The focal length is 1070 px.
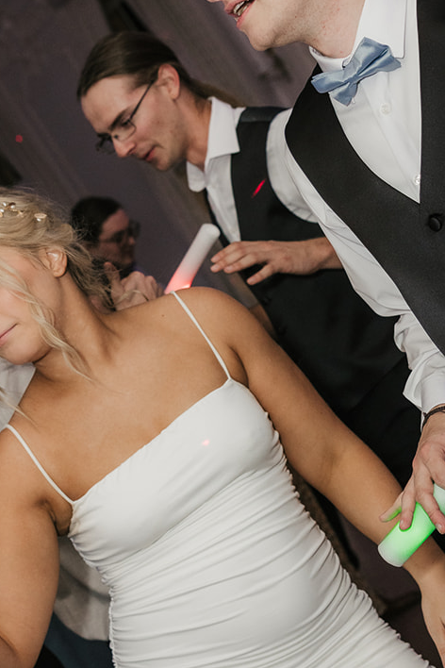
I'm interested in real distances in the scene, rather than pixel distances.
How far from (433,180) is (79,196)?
20.7 feet

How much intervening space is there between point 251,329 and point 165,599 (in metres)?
0.54

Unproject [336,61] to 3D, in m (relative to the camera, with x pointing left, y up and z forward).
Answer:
(-0.18, 0.43, 1.74)

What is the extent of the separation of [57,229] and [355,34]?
687 millimetres

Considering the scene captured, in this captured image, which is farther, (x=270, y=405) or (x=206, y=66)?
(x=206, y=66)

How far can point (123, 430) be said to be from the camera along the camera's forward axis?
1.95 metres

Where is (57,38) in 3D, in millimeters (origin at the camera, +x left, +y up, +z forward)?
(1107, 1964, 7356)

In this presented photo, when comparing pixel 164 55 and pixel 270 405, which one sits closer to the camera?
pixel 270 405

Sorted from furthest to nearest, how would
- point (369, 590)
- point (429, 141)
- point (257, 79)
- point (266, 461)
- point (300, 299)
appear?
point (257, 79) → point (369, 590) → point (300, 299) → point (266, 461) → point (429, 141)

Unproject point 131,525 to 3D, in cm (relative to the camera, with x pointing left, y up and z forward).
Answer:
(16, -34, 187)

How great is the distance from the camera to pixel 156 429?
77.0 inches

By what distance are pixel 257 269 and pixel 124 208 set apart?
4.50 m

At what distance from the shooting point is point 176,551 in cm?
189

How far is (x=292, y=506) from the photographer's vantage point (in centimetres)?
198

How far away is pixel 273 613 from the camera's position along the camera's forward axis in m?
1.85

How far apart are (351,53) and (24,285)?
680mm

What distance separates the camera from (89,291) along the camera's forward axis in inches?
84.3

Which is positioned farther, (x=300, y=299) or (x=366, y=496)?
(x=300, y=299)

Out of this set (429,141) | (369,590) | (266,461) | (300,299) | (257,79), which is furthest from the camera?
(257,79)

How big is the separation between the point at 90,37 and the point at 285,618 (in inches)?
228

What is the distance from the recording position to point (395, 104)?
5.50 ft

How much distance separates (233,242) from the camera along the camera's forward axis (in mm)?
2697

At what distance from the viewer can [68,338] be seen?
2.00 metres
